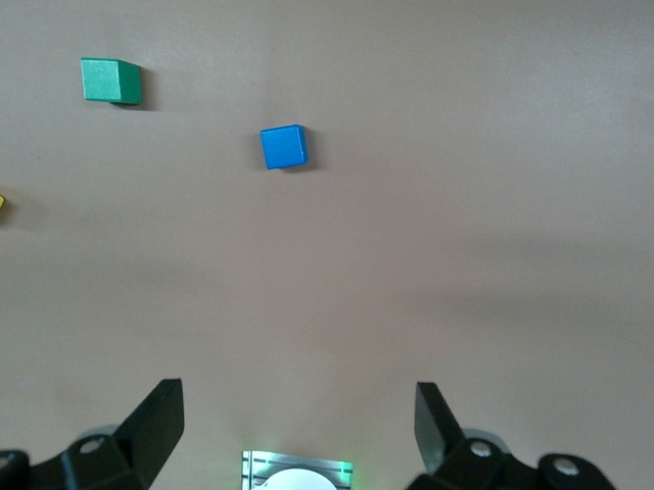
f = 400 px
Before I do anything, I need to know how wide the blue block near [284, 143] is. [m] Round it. Best guess: 0.05 metres.
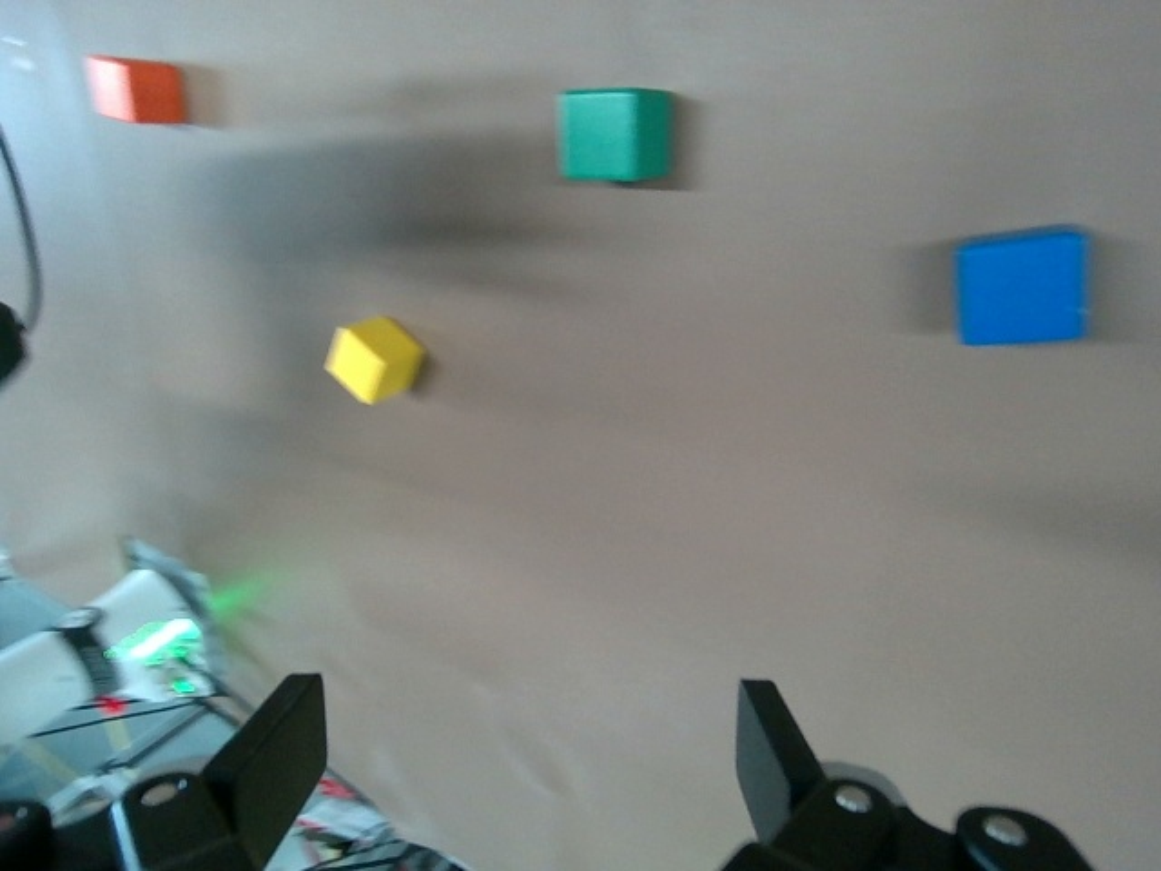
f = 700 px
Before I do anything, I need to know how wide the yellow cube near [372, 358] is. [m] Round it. Best guess: 0.08 metres.
